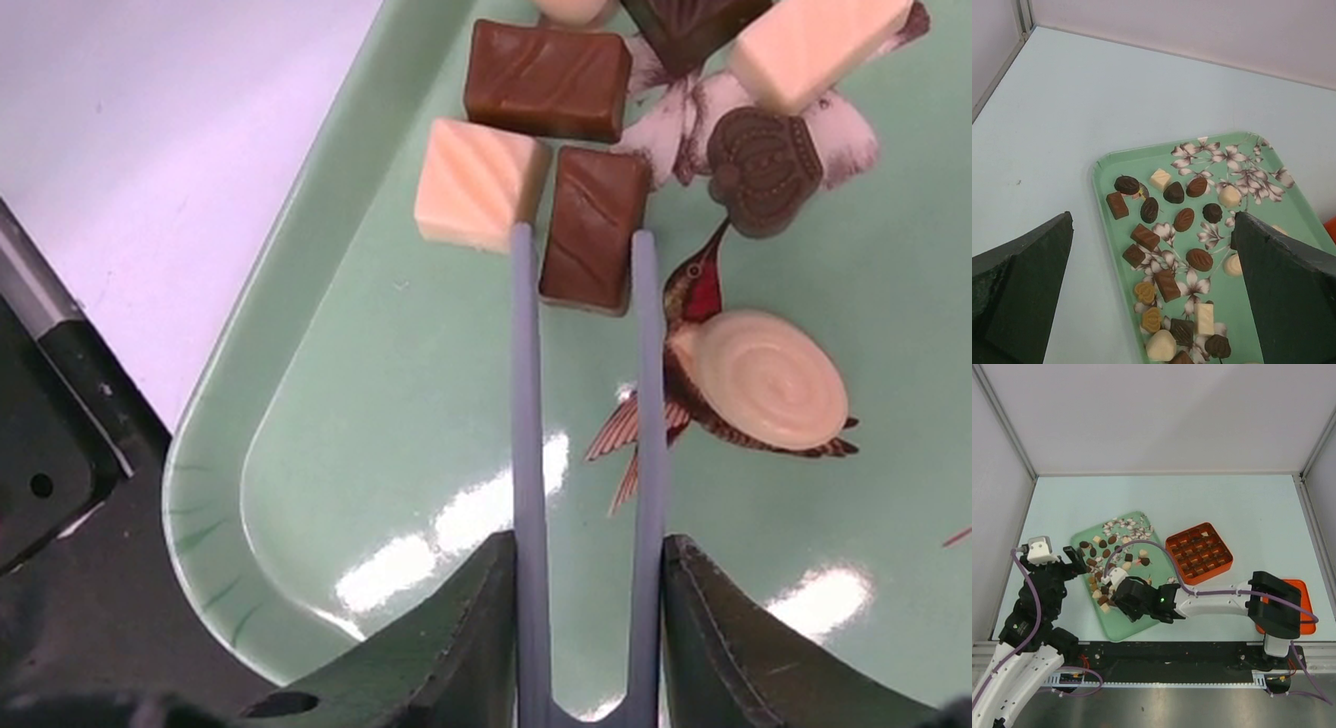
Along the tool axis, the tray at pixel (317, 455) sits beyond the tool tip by 2 inches.
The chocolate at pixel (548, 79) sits 4 inches from the gripper's fingertips.
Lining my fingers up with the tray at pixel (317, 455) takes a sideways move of 3 inches to the left.
